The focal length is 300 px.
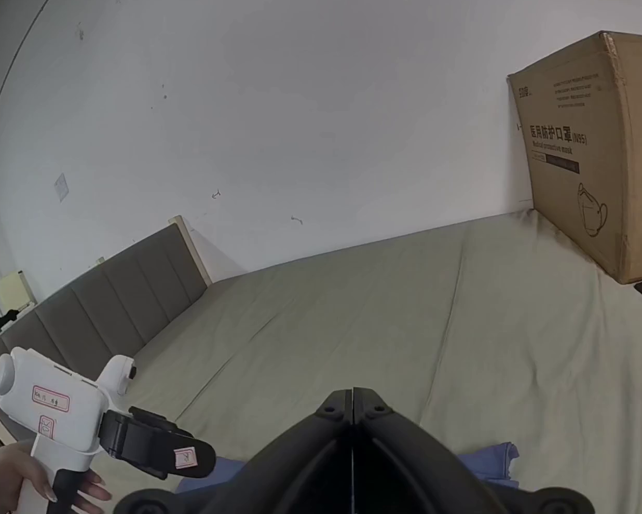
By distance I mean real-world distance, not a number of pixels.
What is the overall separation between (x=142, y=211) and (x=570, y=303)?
71.21 inches

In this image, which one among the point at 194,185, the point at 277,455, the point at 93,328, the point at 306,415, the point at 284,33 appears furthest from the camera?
the point at 194,185

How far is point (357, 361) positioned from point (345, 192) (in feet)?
2.403

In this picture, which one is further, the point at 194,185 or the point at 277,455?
the point at 194,185

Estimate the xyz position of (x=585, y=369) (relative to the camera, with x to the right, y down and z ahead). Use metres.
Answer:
(0.379, 0.160, 0.286)

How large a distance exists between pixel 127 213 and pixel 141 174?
284 mm

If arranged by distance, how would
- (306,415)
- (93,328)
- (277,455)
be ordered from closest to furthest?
(277,455) → (306,415) → (93,328)

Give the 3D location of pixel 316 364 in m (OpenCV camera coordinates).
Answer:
(-0.012, 0.211, 0.554)

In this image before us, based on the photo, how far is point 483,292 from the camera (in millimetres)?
567

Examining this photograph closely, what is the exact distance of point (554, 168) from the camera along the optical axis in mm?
646

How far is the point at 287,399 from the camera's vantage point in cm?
48.7

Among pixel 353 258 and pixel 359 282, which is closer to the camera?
pixel 359 282

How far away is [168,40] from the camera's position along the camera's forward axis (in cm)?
102.5

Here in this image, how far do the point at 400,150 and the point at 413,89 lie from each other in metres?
0.230

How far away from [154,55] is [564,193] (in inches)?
68.49

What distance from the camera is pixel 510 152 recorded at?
866mm

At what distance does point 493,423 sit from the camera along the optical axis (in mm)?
294

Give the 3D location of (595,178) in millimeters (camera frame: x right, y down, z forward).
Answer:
(584, -181, 433)

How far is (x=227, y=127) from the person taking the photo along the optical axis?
1.130 metres

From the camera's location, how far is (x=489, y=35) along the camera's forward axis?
717 mm

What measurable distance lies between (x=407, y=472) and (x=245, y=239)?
4.328 ft

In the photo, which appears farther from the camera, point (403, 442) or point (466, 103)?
point (466, 103)

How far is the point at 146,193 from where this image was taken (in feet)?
4.549
